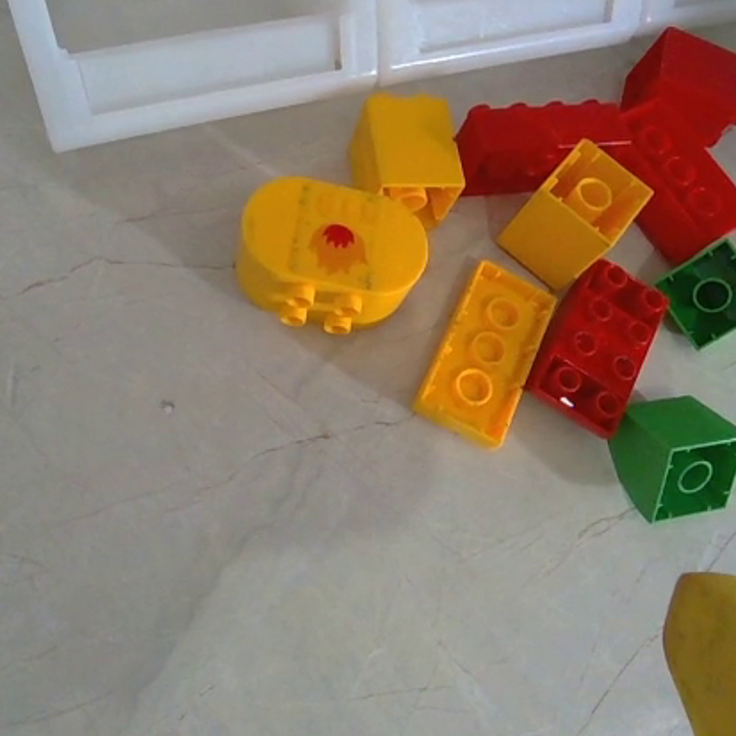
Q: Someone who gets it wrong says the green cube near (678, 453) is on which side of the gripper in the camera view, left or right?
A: left
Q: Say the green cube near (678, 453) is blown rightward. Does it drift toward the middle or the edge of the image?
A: the edge
